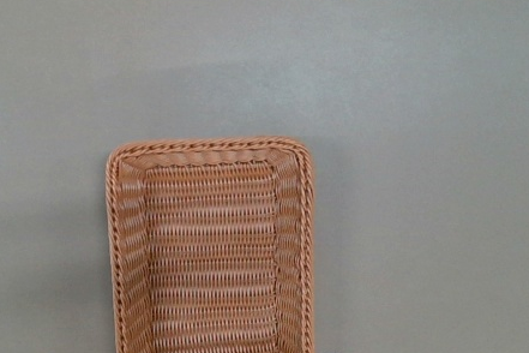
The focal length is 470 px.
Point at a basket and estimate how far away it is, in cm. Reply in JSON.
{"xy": [210, 216], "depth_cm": 60.7}
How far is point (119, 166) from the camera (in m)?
0.558
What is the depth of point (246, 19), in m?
0.576
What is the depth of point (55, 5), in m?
0.578
